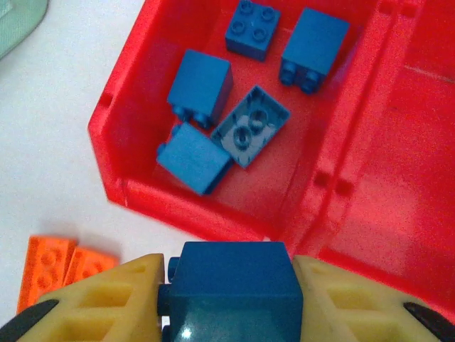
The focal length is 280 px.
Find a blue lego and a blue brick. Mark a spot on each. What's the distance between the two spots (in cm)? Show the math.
Blue lego: pixel (315, 42), depth ≈ 17.8 cm
Blue brick: pixel (253, 24), depth ≈ 19.7 cm
Offset in the image plane ≈ 4.3 cm
Depth offset = 19.7 - 17.8 = 1.9 cm
Distance = √(offset in the image plane² + depth offset²) = √(4.3² + 1.9²) = 4.7 cm
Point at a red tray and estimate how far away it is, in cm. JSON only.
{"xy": [351, 185], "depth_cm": 12.2}
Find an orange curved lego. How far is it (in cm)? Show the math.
Pixel: (50, 253)
Edge pixels: (23, 272), (63, 279)
Span in the image = √((63 - 23)² + (279 - 272)²) = 41 px
Physical span ≈ 3.0 cm
Distance from the camera = focal length × physical span / span in the image = 280 × 3.0 / 41 = 20.5 cm
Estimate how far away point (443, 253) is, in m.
0.183
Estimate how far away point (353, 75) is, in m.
0.130
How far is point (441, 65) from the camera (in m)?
0.188
